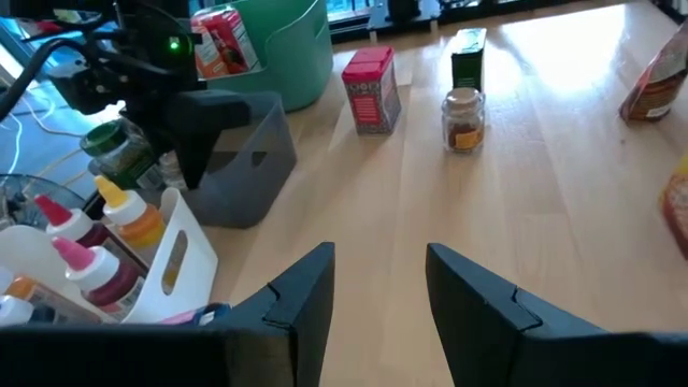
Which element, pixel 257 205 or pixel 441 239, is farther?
pixel 257 205

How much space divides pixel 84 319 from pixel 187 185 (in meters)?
0.140

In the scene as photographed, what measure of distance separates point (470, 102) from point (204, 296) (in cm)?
29.9

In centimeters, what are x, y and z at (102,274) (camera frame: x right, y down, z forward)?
(-16.3, 5.2, 23.0)

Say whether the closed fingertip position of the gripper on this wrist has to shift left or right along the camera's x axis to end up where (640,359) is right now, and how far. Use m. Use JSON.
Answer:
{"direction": "right", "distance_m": 0.020}

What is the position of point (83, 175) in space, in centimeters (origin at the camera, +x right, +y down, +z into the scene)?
(-176.8, -14.2, 230.5)

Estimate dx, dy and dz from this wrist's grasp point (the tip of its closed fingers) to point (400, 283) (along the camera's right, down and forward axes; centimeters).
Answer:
(3.2, 5.0, 16.7)

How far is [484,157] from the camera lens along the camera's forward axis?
35.3 cm

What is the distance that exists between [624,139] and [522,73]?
160 mm

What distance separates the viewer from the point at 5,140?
312.2 centimetres

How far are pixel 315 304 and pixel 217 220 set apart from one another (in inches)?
12.60

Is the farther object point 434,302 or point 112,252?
point 112,252

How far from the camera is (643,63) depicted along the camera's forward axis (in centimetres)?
39.6

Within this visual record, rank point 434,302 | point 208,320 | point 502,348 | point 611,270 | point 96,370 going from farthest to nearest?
1. point 611,270
2. point 208,320
3. point 434,302
4. point 502,348
5. point 96,370

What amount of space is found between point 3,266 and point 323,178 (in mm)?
308

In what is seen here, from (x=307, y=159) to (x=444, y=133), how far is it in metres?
0.162

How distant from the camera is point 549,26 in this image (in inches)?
20.18

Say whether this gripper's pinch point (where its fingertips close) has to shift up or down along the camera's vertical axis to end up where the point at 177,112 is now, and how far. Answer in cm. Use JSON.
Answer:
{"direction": "up", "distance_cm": 8.8}

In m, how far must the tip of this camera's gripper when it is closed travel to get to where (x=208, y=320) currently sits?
0.083

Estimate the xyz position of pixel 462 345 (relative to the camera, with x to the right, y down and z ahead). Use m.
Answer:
(0.026, 0.034, 0.078)

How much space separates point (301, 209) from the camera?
36.6 cm

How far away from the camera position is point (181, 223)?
0.285 meters

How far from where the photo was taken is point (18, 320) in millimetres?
221

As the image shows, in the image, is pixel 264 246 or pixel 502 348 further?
pixel 264 246

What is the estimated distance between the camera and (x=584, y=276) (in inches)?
9.64

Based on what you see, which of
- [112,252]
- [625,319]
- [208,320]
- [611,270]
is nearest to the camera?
[208,320]

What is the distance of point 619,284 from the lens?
23.6 cm
